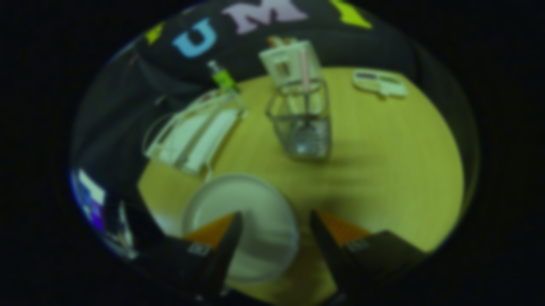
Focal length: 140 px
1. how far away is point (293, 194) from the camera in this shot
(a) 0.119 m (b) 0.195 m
(b)
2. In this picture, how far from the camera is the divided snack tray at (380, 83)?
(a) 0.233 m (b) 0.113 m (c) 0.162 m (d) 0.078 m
(a)
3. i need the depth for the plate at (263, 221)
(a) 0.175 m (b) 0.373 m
(a)
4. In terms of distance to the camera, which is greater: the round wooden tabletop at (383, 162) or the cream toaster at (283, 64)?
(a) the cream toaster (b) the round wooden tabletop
(a)
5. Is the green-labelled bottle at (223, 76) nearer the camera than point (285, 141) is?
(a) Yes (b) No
(b)
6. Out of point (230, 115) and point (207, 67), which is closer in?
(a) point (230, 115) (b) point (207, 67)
(a)
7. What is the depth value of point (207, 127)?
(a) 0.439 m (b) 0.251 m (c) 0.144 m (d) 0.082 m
(b)
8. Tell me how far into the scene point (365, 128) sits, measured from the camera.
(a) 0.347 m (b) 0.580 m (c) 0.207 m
(c)
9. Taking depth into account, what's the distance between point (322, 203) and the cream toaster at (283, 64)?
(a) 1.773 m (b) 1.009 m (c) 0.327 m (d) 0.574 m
(c)
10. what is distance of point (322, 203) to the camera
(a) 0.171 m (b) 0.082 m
(a)
